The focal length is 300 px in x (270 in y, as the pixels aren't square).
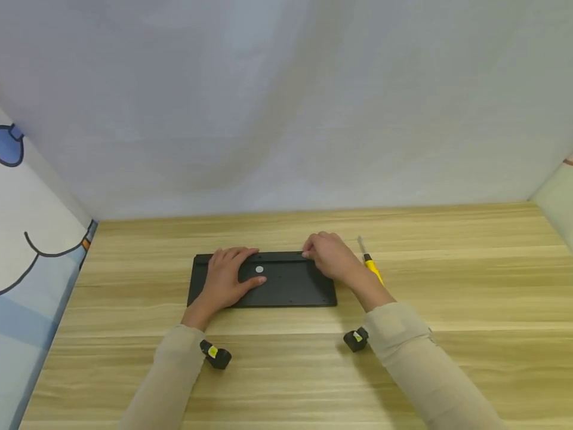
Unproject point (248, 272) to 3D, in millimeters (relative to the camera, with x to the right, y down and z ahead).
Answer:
(-78, 130, 616)

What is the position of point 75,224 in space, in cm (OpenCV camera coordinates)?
(-45.9, 2.4, 62.0)

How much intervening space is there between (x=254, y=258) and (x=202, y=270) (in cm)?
11.2

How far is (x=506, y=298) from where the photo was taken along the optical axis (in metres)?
0.597

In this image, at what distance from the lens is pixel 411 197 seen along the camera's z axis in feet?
2.298

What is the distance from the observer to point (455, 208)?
718 mm

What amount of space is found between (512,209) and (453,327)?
0.345 meters

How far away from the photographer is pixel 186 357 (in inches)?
16.34

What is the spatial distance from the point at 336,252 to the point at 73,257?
55.3 cm

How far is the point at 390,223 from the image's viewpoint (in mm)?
690

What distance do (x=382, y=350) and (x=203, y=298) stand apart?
0.945ft

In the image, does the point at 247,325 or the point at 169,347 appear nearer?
the point at 169,347

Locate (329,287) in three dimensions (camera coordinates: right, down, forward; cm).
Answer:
(8.1, 15.5, 59.6)

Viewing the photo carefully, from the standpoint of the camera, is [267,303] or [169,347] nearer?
[169,347]

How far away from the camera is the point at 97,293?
582 mm

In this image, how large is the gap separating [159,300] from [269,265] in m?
0.232

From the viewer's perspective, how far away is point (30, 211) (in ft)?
1.679

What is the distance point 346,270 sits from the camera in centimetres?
51.8

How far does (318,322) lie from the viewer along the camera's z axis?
56.0 cm

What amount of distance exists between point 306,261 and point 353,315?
0.140 meters
